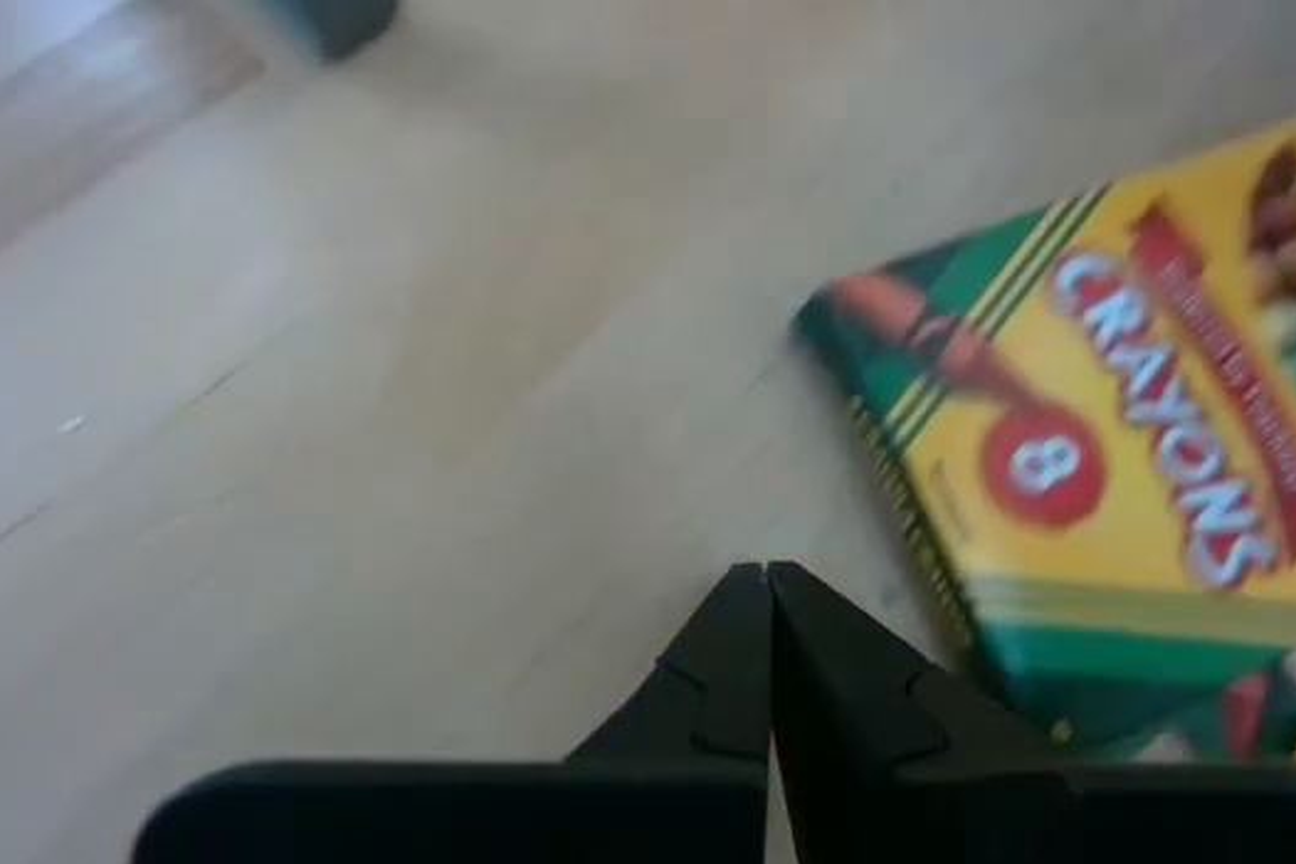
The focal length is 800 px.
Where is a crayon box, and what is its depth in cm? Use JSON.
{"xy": [1158, 433], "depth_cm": 10.3}
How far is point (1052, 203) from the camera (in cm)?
11.9
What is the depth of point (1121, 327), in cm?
10.6
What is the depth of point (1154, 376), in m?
0.10
